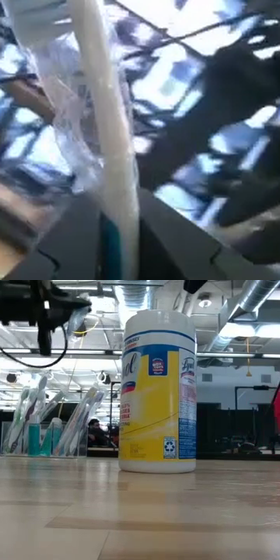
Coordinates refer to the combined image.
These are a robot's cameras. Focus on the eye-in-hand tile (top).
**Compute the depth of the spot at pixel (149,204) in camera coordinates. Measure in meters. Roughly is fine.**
Roughly 0.10 meters.

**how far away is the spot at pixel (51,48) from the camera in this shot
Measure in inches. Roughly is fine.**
Around 4 inches.

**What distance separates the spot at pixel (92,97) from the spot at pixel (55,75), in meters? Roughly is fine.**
~0.01 meters

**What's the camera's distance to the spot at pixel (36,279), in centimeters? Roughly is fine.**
The spot at pixel (36,279) sits about 6 centimeters away.

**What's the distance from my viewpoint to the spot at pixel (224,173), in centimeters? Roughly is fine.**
The spot at pixel (224,173) sits about 194 centimeters away.

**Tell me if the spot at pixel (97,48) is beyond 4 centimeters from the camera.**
Yes

